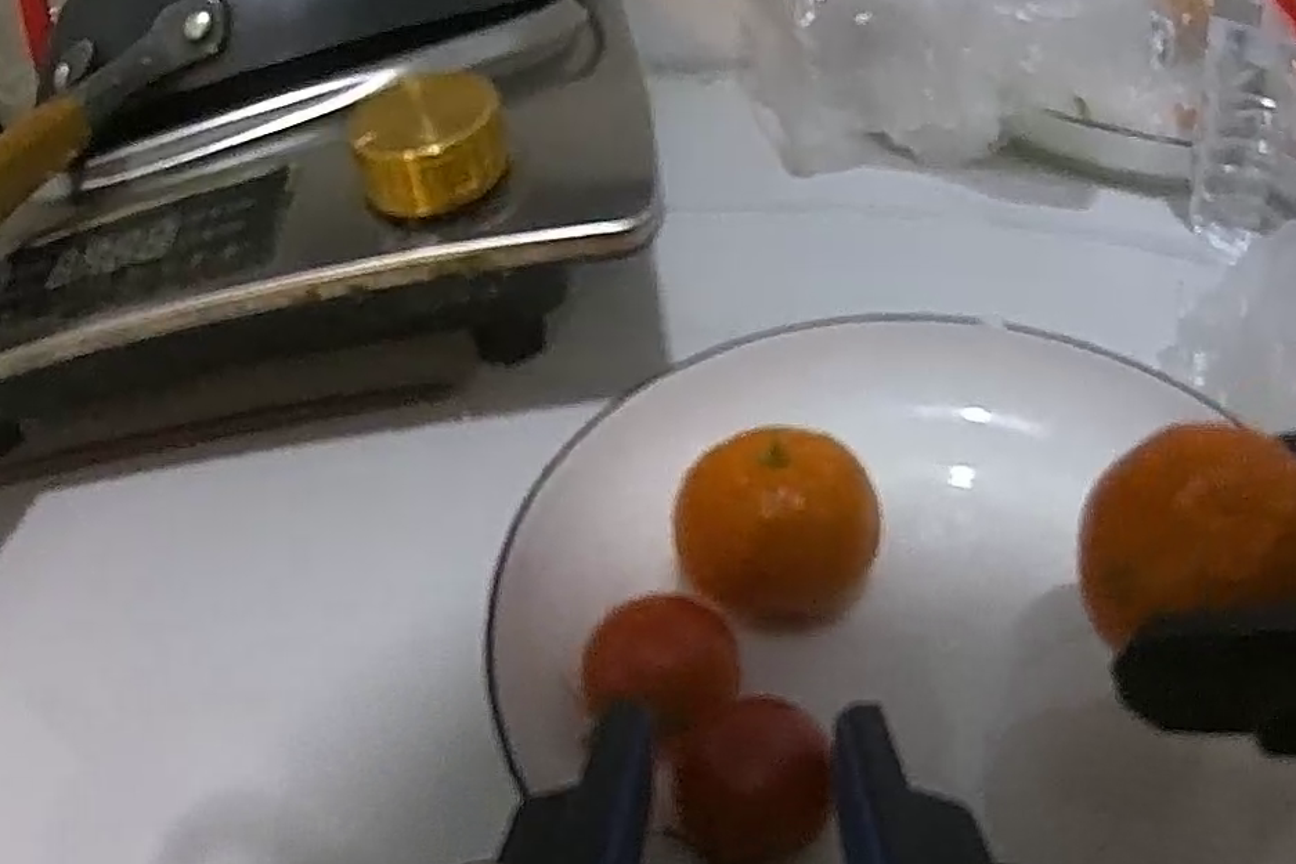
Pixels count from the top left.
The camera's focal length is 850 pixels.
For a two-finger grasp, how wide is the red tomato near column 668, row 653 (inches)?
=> roughly 1.0 inches
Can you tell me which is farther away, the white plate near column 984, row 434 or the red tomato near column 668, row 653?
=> the white plate
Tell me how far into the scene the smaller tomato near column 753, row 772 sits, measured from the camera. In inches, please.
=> roughly 4.8 inches
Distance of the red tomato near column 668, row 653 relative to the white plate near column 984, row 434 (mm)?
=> roughly 108 millimetres
